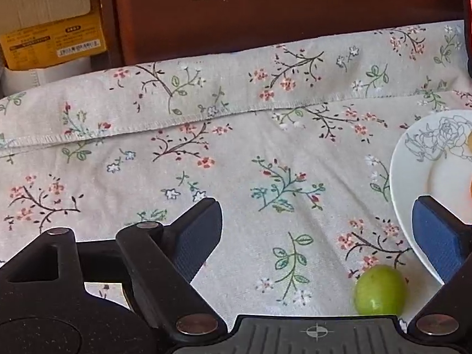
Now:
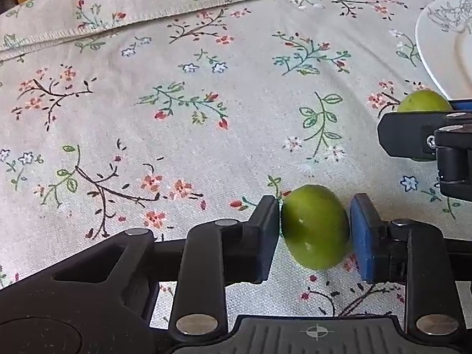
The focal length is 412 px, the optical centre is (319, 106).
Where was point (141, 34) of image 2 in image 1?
[126, 147]
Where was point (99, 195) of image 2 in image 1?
hidden
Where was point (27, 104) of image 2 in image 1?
[19, 214]
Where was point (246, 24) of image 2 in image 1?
[227, 144]
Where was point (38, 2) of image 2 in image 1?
[26, 101]
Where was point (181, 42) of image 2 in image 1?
[164, 160]
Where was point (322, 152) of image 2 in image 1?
[291, 295]
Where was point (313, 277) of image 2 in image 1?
out of view
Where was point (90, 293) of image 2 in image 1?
on the gripper
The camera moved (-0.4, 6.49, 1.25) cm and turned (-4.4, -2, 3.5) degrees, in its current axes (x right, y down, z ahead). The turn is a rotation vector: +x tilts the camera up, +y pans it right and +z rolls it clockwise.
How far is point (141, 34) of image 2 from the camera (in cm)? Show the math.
In image 1: (126, 147)
Lens distortion: too large to triangulate
Depth by eye ≈ 26.1 cm
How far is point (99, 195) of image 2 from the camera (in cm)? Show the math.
In image 1: hidden, so can't triangulate
Depth by eye ≈ 17.4 cm
